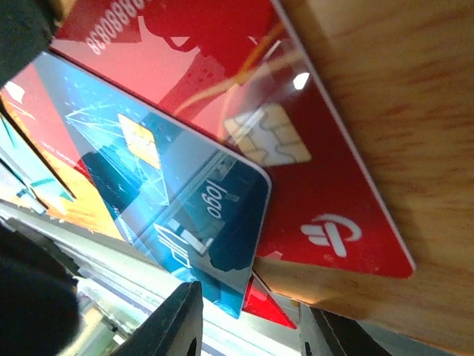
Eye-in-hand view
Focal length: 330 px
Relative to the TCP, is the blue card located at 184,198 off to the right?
no
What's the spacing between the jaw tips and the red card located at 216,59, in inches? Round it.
3
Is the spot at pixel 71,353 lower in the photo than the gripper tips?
yes
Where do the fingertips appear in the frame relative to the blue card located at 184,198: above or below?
below
